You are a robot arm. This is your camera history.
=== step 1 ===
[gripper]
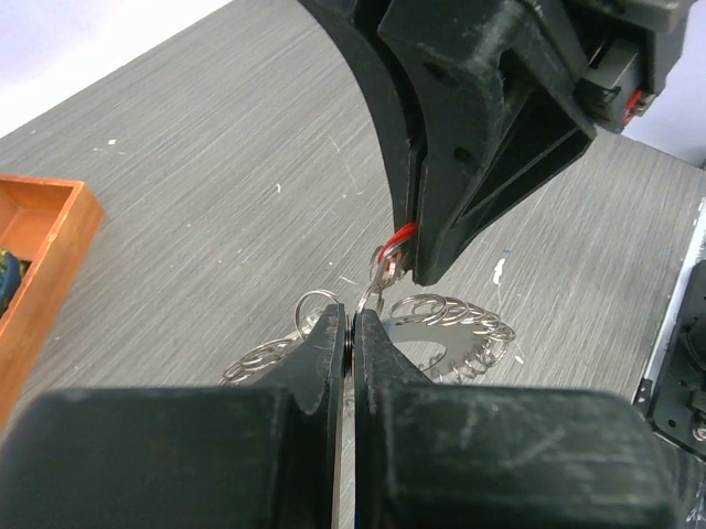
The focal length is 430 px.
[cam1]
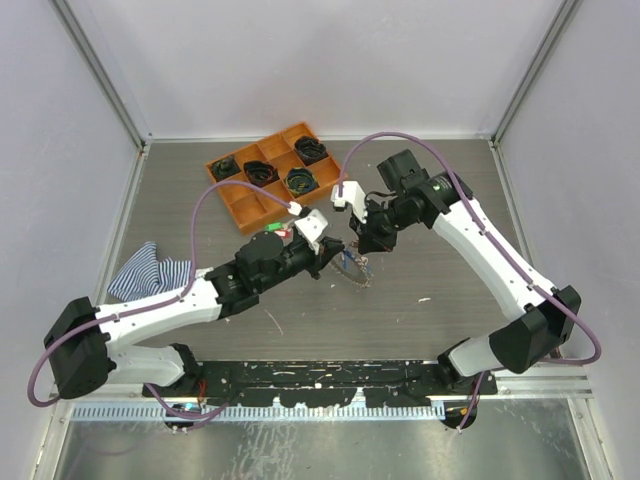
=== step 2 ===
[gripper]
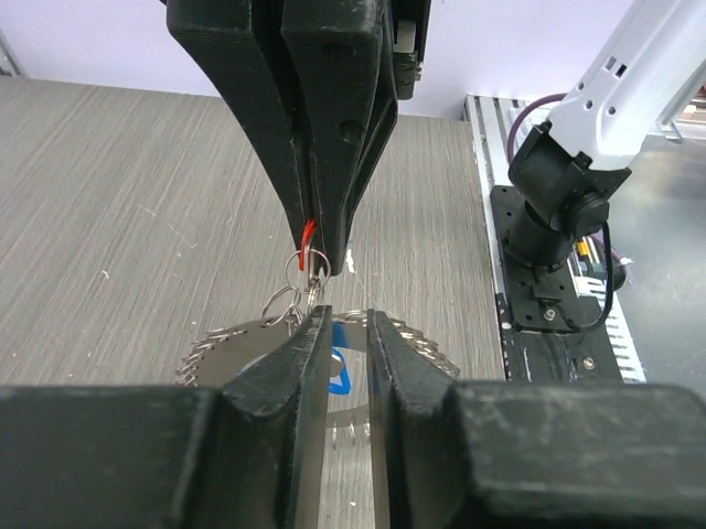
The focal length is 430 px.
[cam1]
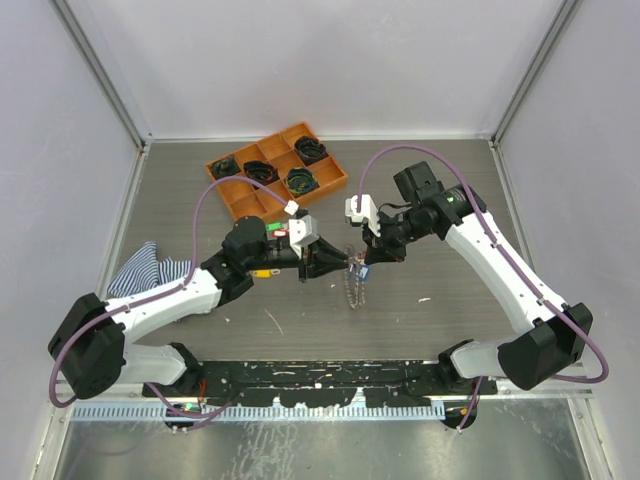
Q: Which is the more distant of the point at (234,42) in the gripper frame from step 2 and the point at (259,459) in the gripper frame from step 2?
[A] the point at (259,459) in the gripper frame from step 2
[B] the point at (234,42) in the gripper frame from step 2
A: B
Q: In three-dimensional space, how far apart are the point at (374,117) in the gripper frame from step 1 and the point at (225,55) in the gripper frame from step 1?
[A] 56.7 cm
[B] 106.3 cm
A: A
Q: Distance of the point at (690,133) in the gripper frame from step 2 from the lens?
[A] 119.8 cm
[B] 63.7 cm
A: B
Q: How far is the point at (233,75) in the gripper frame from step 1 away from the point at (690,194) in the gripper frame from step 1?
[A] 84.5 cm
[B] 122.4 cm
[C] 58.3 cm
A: C
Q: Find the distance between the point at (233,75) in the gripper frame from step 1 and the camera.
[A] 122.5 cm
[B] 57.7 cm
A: B
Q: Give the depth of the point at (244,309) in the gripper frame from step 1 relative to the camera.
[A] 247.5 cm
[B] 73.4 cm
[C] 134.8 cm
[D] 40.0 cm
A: D
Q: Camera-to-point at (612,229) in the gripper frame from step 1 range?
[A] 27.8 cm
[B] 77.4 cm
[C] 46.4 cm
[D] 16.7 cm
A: C
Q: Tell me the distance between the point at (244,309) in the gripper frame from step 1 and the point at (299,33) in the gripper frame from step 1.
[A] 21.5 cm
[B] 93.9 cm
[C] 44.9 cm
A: C
